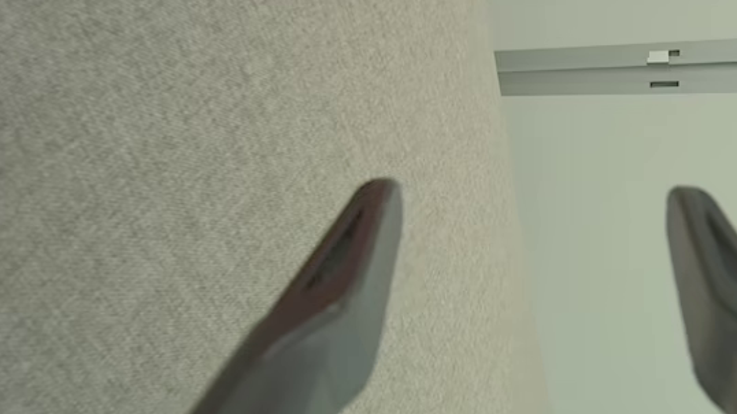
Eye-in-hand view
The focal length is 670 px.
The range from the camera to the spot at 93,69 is 0.14m.
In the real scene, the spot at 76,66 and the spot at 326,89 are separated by 0.09m, point to point.
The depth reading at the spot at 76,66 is 0.14m.
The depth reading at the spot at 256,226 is 0.19m.
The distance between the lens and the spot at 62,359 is 0.14m.
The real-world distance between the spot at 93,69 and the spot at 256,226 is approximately 0.06m.
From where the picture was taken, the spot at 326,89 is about 0.22m away.
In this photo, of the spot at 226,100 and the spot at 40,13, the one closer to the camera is the spot at 40,13.
